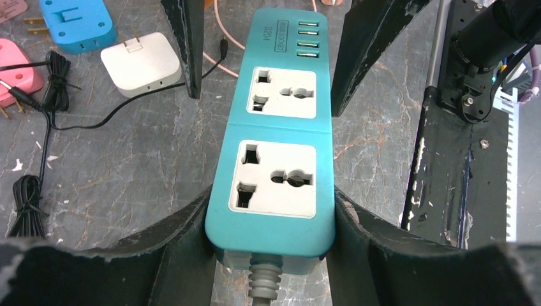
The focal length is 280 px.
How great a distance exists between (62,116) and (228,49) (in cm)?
17.6

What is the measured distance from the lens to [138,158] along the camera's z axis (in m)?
0.254

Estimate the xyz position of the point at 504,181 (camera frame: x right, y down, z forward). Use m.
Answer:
(0.270, 0.032, 0.320)

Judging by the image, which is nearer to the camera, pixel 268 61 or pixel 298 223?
pixel 298 223

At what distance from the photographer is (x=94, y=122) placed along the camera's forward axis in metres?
0.256

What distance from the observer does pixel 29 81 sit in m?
0.243

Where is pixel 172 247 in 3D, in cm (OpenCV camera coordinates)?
(-2.7, 2.5, 7.4)

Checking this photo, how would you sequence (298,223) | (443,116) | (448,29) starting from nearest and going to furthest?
(298,223) < (443,116) < (448,29)

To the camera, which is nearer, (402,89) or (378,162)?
(378,162)

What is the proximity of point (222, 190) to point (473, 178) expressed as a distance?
1.058 ft

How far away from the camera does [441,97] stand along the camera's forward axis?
335mm

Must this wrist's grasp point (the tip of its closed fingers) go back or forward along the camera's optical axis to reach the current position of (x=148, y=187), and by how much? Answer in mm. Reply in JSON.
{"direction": "forward", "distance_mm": 98}

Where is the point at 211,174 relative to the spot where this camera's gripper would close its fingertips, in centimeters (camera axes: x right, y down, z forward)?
(-5.8, 0.1, 11.3)

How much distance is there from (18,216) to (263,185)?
0.216 metres

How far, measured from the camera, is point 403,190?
29.5 centimetres

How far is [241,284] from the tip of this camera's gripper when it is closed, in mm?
132

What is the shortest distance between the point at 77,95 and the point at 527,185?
504mm

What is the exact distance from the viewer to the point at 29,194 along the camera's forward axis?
0.213 metres

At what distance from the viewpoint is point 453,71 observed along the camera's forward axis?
13.82 inches

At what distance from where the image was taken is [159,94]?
0.909 feet

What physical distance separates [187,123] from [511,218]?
368 mm

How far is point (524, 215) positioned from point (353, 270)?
0.345 metres

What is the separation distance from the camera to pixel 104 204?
0.236 meters

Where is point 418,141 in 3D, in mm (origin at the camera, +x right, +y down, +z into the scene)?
(167, -14, 319)

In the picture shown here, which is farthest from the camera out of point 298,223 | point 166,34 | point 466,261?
point 166,34

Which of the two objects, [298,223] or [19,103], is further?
[19,103]

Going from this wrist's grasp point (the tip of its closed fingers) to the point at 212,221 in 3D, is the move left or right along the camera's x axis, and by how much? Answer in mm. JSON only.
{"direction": "left", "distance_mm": 21}
